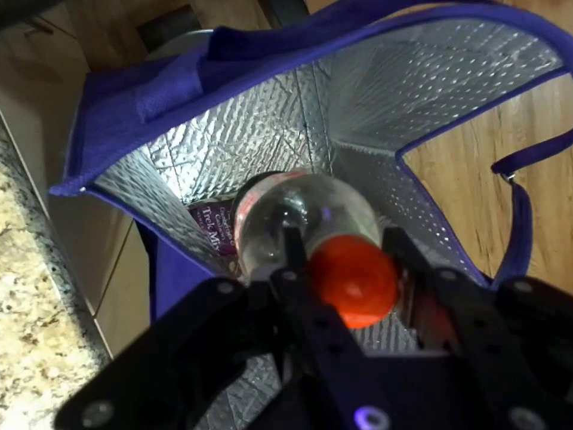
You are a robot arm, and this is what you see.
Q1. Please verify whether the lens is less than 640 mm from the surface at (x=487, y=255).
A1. no

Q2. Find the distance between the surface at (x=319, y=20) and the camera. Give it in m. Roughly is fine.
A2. 0.40 m

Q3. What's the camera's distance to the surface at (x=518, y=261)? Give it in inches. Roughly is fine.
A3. 12 in

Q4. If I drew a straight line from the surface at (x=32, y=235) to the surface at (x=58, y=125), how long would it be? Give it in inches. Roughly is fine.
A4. 12 in

